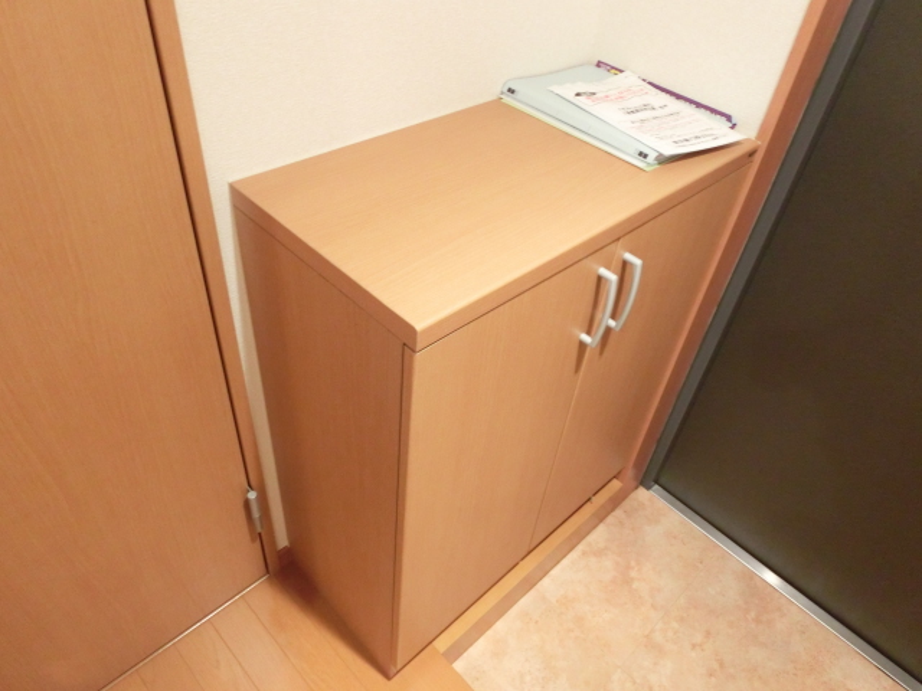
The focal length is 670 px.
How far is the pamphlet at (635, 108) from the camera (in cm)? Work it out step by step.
Opposite edges: (550, 88), (743, 139)
True size ≈ 33.7 cm
Size in pixels = √((743 − 550)² + (139 − 88)²) = 200 px
Distance from the camera = focal length × true size / size in pixels = 670 × 33.7 / 200 = 112.9 cm
